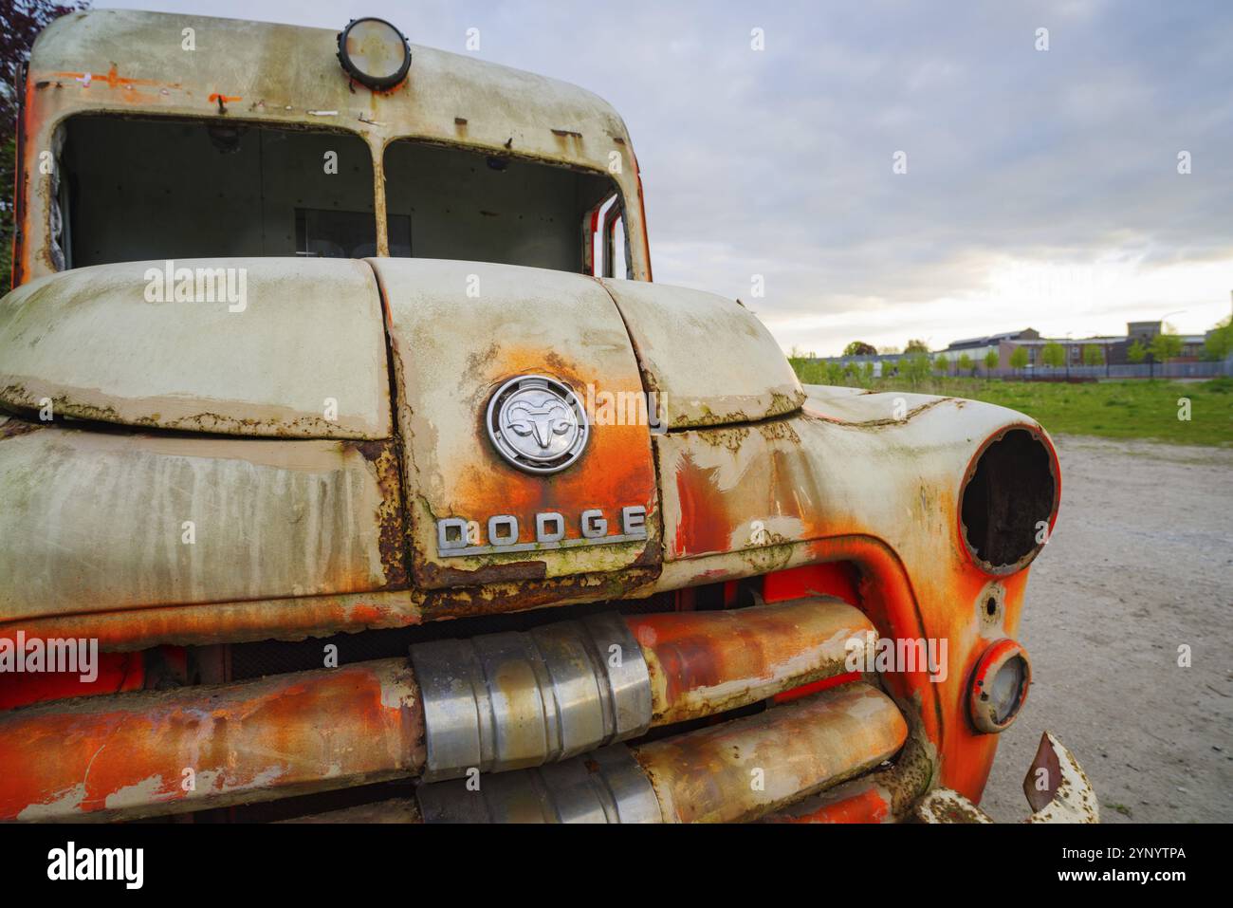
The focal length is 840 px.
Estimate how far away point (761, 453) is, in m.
1.209
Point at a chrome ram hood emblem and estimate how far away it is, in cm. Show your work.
Pixel: (537, 423)
Endpoints: (492, 395), (580, 454)
Size in the image = √((580 - 492)² + (454 - 395)²) = 106 px
Real size ≈ 13.6 cm
Distance = focal length · real size / size in the image = 840 · 13.6 / 106 = 107.8 cm
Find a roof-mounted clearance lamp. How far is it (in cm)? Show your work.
Pixel: (374, 53)
Endpoints: (344, 28), (405, 78)
Size in the image = √((405 - 344)² + (78 - 28)²) = 79 px
Real size ≈ 16.2 cm
Distance = focal length · real size / size in the image = 840 · 16.2 / 79 = 172.3 cm
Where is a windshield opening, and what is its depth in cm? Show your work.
Pixel: (491, 206)
Endpoints: (387, 192), (587, 223)
Size in the image = √((587 - 387)² + (223 - 192)²) = 202 px
Real size ≈ 53.1 cm
Distance = focal length · real size / size in the image = 840 · 53.1 / 202 = 220.8 cm
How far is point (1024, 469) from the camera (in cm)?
142.5
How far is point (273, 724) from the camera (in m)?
0.986
